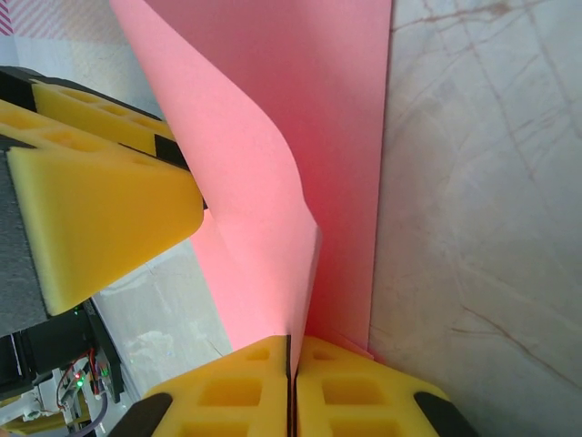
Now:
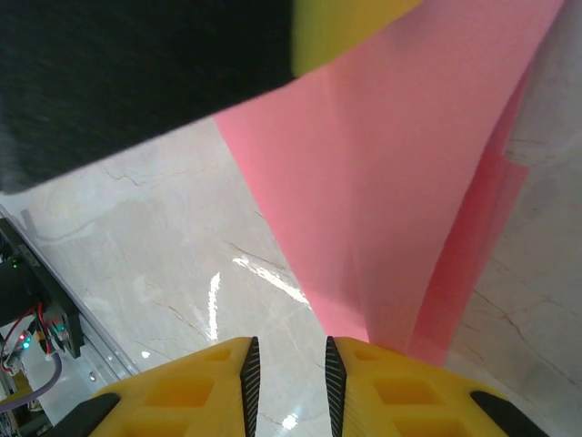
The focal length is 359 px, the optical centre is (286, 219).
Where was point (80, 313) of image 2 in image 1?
[121, 363]
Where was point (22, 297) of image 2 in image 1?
[78, 342]
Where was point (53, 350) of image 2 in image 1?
[101, 391]
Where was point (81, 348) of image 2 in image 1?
[120, 394]
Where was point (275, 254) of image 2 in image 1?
hidden
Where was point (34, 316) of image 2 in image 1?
[87, 358]
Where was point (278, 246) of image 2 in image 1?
hidden
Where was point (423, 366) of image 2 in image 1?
on the gripper
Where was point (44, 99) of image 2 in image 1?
out of view
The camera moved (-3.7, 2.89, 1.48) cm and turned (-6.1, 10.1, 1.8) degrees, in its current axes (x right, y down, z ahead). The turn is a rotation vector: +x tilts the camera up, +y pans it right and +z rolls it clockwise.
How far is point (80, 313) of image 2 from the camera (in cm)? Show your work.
Match in image 1: (121, 363)
Lens distortion: small
Without the rotation = (121, 363) rotated by (6.1, -10.1, -1.8) degrees = (50, 339)
Shift in x = 50 - 80 = -30 px
Pixels from centre = 50 - 286 = -236 px
Depth = (focal length · move right - pixels from centre · move ahead) / shift = (359 · (-3.7) - (-236) · 1.48) / (-30) = (-1328.3 - (-349.28)) / (-30) = -979.02 / (-30) = 32.6 cm
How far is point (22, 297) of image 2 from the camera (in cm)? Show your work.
Match in image 1: (78, 342)
Lens distortion: small
Without the rotation = (78, 342) rotated by (6.1, -10.1, -1.8) degrees = (-4, 321)
Shift in x = -4 - 22 = -26 px
Pixels from centre = -4 - 286 = -290 px
Depth = (focal length · move right - pixels from centre · move ahead) / shift = (359 · (-3.7) - (-290) · 1.48) / (-26) = (-1328.3 - (-429.2)) / (-26) = -899.1 / (-26) = 34.6 cm
